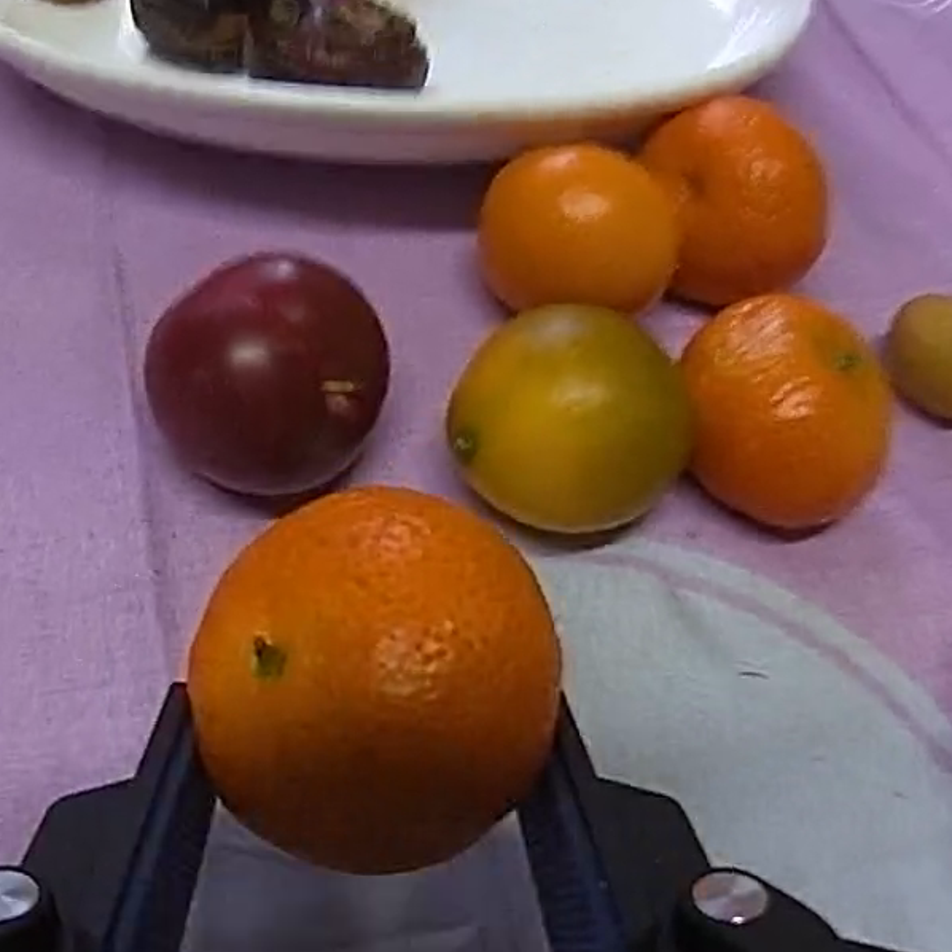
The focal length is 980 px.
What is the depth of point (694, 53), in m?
0.246
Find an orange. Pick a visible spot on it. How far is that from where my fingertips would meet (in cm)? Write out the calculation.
Where the fingertips would meet: pixel (358, 726), depth ≈ 13.1 cm
Orange: pixel (371, 648), depth ≈ 9.6 cm
Forward = object depth - fingertip depth = 9.6 - 13.1 = -3.5 cm
Right of the fingertips ≈ 0.1 cm
Down from the fingertips ≈ -1.7 cm
Total distance = sqrt(forward^2 + right^2 + down^2) = sqrt((-3.5)^2 + 0.1^2 + (-1.7)^2) = 3.9 cm
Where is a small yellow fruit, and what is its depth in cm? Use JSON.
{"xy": [936, 354], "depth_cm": 17.9}
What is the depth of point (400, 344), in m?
0.189
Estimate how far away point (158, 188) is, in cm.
21.0
